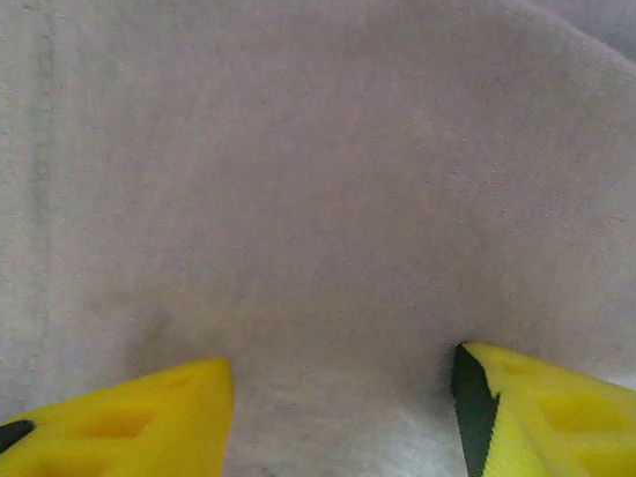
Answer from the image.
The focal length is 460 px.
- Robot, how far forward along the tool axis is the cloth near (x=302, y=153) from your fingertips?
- 0.010m
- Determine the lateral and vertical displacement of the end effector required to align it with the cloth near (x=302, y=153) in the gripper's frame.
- 0.008m left; 0.043m up
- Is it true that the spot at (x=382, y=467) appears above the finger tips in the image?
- no
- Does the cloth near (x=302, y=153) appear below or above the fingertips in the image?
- above
